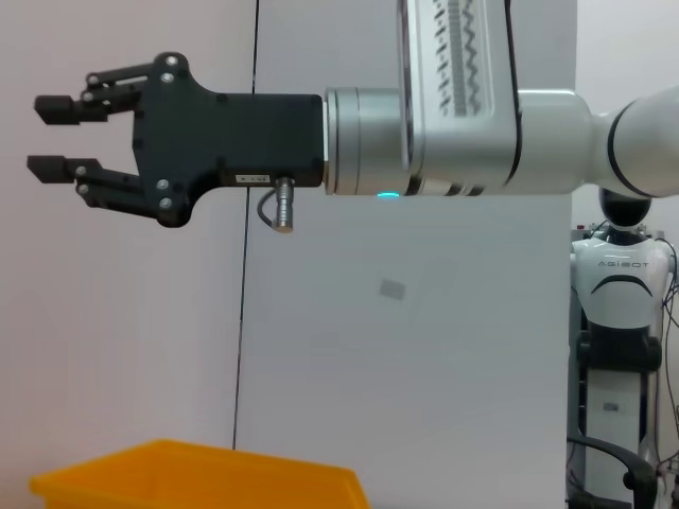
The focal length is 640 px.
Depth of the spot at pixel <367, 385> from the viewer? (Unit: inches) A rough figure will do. Approx. 31 in
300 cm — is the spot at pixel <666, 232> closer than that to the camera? Yes
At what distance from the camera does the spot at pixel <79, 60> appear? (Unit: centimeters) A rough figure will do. Approx. 57 cm
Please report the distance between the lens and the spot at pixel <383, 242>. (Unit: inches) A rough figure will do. Approx. 31 in
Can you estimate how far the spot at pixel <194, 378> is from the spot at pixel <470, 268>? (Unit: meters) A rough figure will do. Approx. 0.35 m
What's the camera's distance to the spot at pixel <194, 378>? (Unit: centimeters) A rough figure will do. Approx. 76 cm
